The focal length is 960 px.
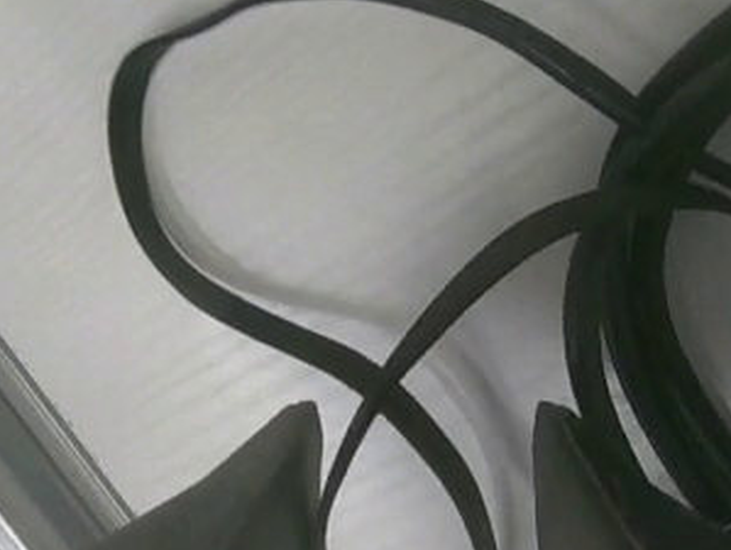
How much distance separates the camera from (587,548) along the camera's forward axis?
0.304 ft

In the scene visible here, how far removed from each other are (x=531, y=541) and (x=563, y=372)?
0.04 m

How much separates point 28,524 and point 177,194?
0.11m

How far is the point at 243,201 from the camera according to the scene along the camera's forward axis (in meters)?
0.18

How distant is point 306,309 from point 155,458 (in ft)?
0.19

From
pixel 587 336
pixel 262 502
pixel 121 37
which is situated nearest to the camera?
pixel 262 502

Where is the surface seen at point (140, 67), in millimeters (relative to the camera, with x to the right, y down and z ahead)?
(-40, -37, 176)

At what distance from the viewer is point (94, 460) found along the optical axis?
220 millimetres

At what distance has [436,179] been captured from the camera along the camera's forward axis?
6.32 inches

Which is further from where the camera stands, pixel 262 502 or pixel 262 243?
pixel 262 243

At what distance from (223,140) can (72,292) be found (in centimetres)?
5.4

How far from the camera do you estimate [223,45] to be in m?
0.17

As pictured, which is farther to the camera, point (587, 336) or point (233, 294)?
point (233, 294)

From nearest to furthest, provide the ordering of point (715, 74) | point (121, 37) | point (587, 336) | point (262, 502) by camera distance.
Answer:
point (262, 502), point (715, 74), point (587, 336), point (121, 37)

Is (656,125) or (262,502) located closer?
(262,502)

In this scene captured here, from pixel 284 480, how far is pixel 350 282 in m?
0.07

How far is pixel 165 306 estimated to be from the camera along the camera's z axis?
0.639 ft

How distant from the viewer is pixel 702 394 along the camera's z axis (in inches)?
5.93

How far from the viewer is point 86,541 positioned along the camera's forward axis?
9.17 inches

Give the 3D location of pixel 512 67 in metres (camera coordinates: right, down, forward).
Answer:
(0.023, -0.032, 0.149)

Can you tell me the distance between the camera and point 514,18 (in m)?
0.15

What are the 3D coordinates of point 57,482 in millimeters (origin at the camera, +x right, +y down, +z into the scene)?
(-73, 50, 229)
